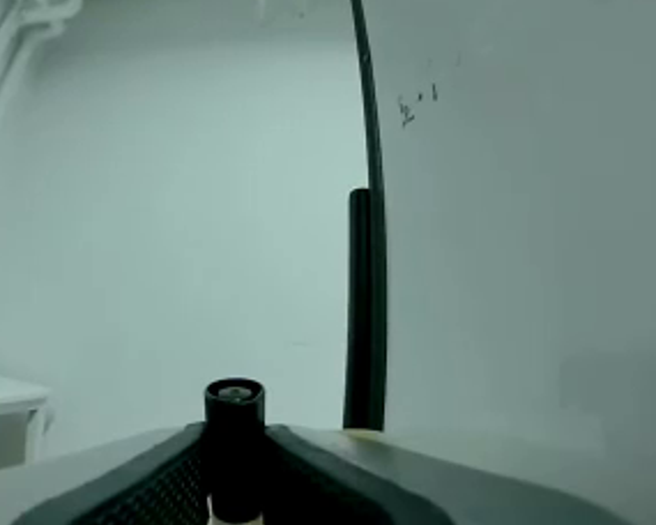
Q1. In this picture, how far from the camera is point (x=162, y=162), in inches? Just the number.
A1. 60.1

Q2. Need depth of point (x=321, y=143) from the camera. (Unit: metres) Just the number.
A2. 1.702

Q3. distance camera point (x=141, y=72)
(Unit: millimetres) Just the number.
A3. 1618

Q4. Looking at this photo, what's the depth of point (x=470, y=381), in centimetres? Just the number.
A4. 14.4

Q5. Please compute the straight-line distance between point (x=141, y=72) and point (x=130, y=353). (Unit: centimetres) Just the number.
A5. 154.8

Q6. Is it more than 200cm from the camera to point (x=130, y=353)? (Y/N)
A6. N

